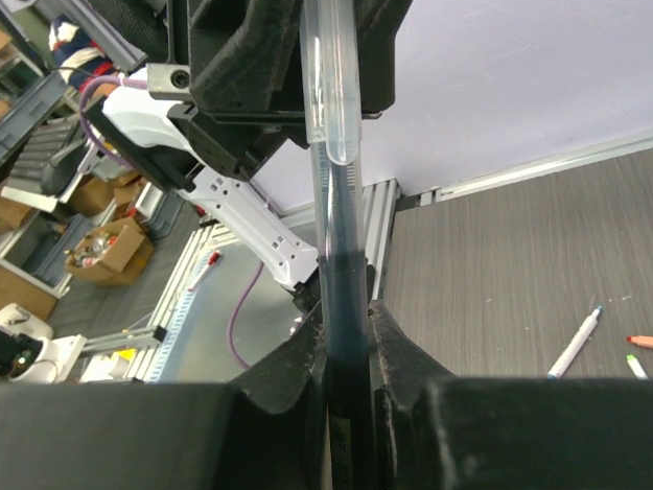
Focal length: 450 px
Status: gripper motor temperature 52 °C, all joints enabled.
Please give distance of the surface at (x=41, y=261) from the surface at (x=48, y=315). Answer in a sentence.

The vector from the surface at (x=41, y=261) to the surface at (x=48, y=315) has a length of 51.5 cm.

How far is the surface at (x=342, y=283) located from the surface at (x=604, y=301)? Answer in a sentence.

The real-world distance between the surface at (x=342, y=283) and the surface at (x=604, y=301) is approximately 55.0 cm.

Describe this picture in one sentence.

A gripper holds a dark pen with a clear cap upright in front of another robot gripper, with a white robot arm, a grey work surface with some markers on it, and cluttered shelves and boxes behind.

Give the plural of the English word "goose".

The plural of "goose" is "geese".

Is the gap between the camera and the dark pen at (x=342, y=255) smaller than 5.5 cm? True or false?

False.

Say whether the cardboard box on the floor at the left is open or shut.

Open, with things inside.

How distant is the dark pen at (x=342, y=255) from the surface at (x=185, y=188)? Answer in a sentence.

Taking depth into account, the surface at (x=185, y=188) and the dark pen at (x=342, y=255) are 47.1 cm apart.

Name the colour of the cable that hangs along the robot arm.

The cable is purple.

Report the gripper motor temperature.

The gripper motor temperature is 52 °C.

